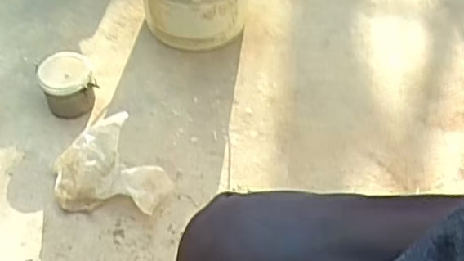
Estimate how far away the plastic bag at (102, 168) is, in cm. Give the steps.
Opposite edges: (55, 182), (173, 182)
Physical size ≈ 19.8 cm
Size in pixels = 173 - 55 = 118 px
Focal length ≈ 580 px
Distance = focal length × physical size / size in pixels = 580 × 19.8 / 118 = 97.3 cm
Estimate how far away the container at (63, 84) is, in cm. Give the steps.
Opposite edges: (67, 51), (67, 118)
Physical size ≈ 13.1 cm
Size in pixels = 118 - 51 = 67 px
Distance = focal length × physical size / size in pixels = 580 × 13.1 / 67 = 113.4 cm
